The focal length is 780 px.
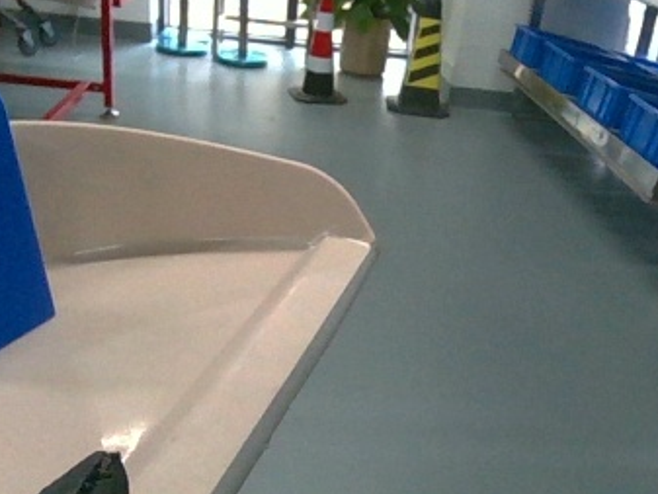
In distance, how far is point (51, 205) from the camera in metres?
0.308

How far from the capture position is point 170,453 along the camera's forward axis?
18.9cm

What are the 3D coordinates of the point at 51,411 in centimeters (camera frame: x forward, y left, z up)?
(22.9, 8.1, -4.9)

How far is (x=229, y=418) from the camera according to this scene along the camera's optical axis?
0.203m

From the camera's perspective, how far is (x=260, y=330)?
9.53 inches

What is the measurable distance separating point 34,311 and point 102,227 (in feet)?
0.177

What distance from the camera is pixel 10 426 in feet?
0.729

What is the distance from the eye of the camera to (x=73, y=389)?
0.782ft

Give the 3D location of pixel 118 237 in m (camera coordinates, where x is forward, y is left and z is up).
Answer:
(0.311, 0.083, 0.003)

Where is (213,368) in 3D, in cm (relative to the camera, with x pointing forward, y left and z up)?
(22.4, 3.3, -3.5)

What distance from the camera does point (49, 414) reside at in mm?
228

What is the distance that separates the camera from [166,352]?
0.254 meters

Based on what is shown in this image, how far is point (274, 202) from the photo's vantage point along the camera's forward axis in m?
0.308

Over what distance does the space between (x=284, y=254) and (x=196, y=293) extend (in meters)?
0.040
